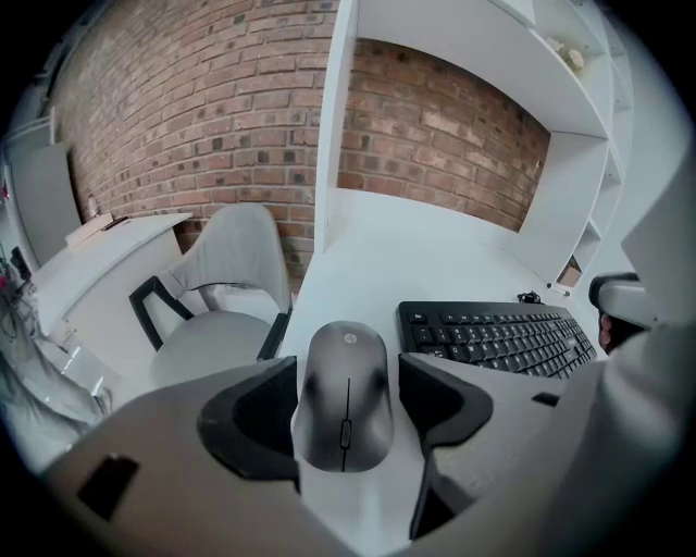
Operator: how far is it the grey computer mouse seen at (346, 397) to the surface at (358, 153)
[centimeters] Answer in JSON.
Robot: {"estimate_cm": 54.6}
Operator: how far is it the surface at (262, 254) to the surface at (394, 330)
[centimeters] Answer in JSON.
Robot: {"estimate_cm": 44.5}
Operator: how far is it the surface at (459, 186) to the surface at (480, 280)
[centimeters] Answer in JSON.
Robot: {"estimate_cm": 38.9}
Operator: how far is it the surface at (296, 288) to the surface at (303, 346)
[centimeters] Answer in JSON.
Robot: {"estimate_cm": 61.3}
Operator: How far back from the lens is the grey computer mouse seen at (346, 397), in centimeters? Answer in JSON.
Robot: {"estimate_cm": 7.8}
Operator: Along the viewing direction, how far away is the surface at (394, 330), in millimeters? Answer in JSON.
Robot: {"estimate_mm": 162}
